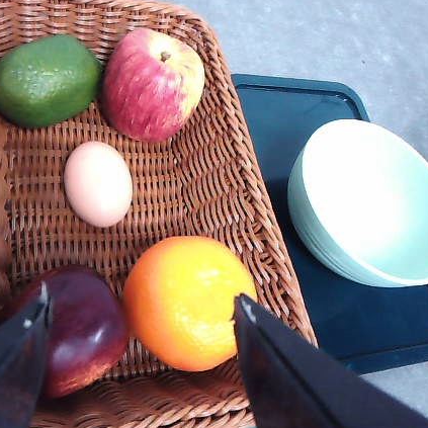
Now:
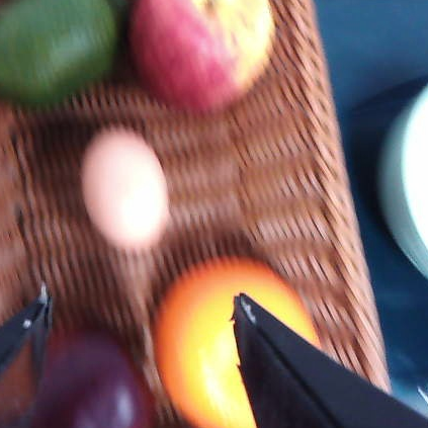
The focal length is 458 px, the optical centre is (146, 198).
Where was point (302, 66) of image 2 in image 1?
[225, 105]
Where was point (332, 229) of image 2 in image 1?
[257, 211]
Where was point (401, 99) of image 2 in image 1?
[294, 155]
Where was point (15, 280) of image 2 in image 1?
[6, 253]
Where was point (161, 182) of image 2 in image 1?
[128, 179]
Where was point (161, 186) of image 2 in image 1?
[128, 182]
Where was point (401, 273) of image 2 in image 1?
[312, 278]
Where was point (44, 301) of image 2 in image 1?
on the gripper
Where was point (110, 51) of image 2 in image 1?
[91, 86]
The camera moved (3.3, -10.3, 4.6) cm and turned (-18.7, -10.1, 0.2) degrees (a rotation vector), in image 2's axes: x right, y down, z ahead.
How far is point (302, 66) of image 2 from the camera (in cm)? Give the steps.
Same point in image 1: (225, 105)
Lens distortion: small
Without the rotation = (225, 105) rotated by (18.7, 10.1, -0.2) degrees = (329, -79)
Shift in y = -79 - 66 = -145 px
Pixels from centre = -79 - 198 = -277 px
Depth = (focal length * move down - pixels from centre * move ahead) / shift = (458 * (-10.3) - (-277) * 4.6) / (-145) = (-4717.4 - (-1274.2)) / (-145) = -3443.2 / (-145) = 23.7 cm
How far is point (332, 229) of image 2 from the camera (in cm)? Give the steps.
Same point in image 1: (257, 211)
Lens distortion: small
Without the rotation = (257, 211) rotated by (18.7, 10.1, -0.2) degrees = (355, 52)
Shift in y = 52 - 229 = -177 px
Pixels from centre = 52 - 198 = -146 px
Depth = (focal length * move down - pixels from centre * move ahead) / shift = (458 * (-10.3) - (-146) * 4.6) / (-177) = (-4717.4 - (-671.6)) / (-177) = -4045.8 / (-177) = 22.9 cm
